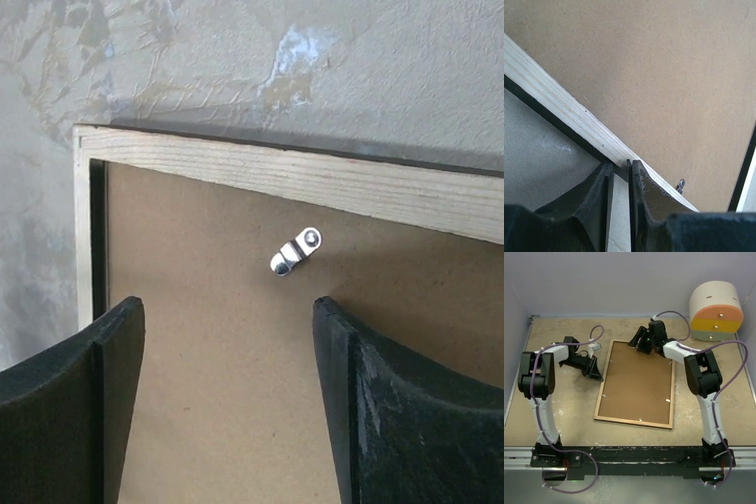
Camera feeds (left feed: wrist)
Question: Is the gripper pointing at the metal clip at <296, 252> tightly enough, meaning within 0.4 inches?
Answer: No.

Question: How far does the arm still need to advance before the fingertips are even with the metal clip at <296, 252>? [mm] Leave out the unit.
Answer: 20

